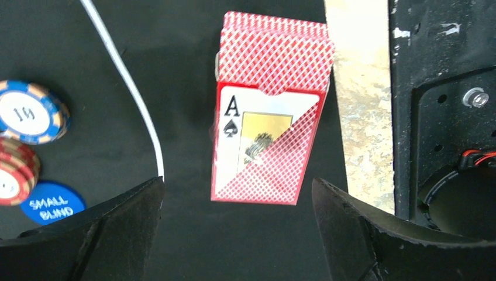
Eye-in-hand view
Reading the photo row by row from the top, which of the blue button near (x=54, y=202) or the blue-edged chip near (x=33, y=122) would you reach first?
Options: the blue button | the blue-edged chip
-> the blue-edged chip
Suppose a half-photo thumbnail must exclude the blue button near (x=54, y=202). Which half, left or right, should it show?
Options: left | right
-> right
